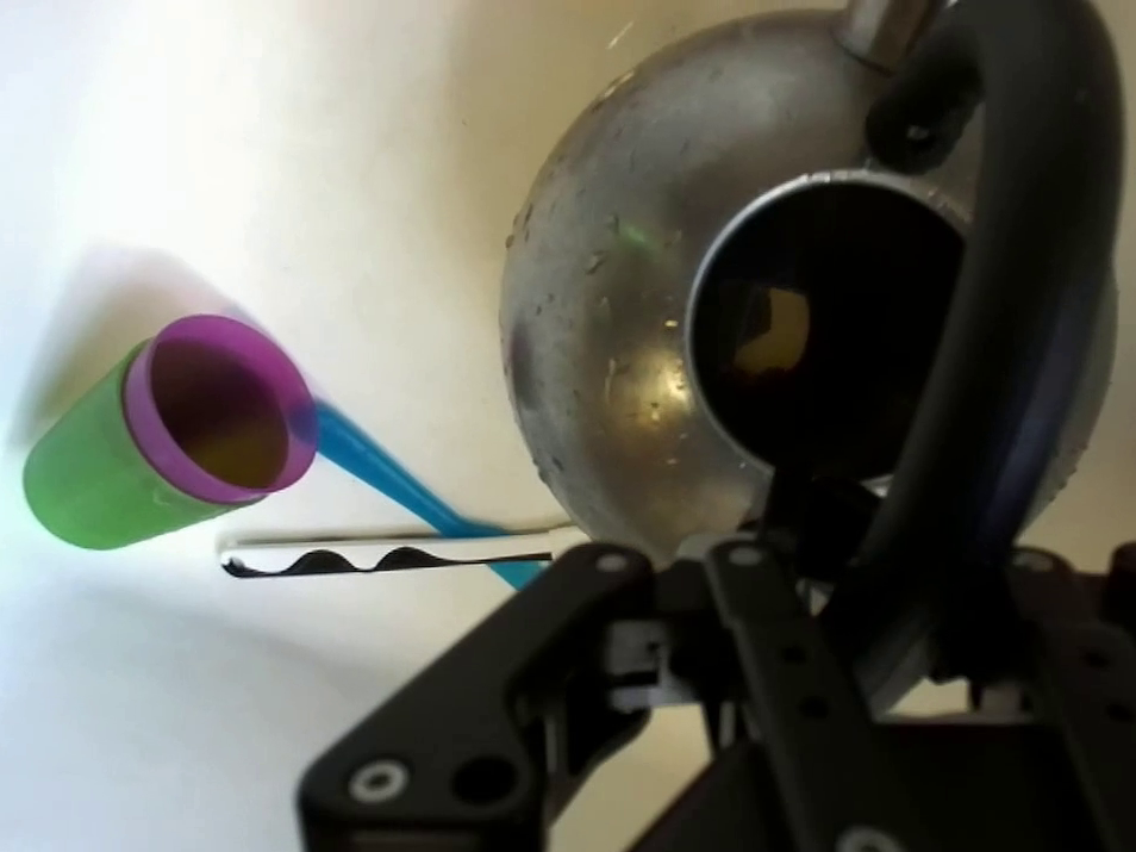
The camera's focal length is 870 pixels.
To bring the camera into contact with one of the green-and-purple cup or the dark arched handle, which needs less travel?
The dark arched handle

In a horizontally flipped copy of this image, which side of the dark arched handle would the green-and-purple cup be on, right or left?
Right

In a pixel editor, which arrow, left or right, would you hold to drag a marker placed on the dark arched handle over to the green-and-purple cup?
Left

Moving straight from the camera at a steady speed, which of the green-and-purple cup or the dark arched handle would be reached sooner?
The dark arched handle

